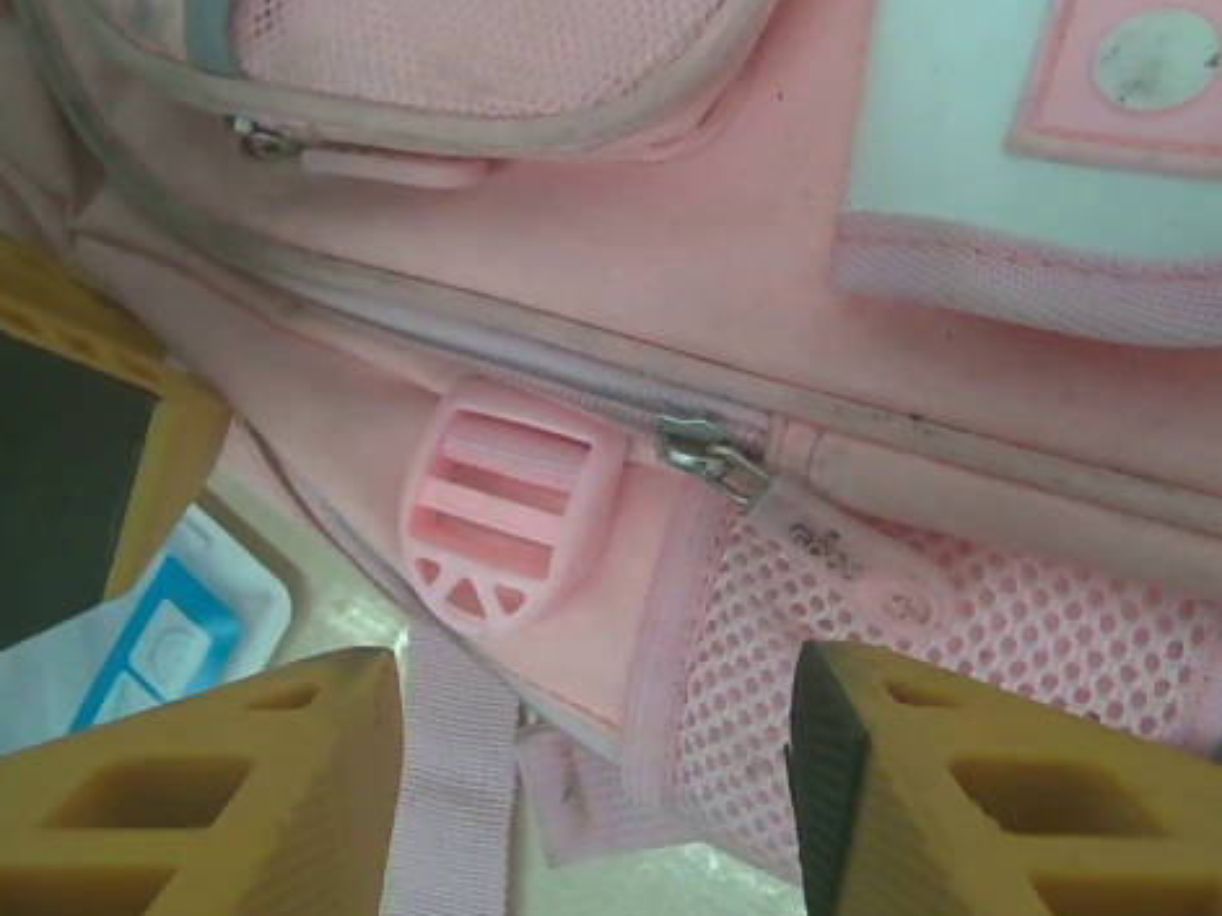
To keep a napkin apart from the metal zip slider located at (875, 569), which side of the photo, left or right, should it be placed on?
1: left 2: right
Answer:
1: left
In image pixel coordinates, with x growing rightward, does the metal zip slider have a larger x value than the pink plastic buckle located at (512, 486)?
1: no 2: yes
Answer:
2: yes
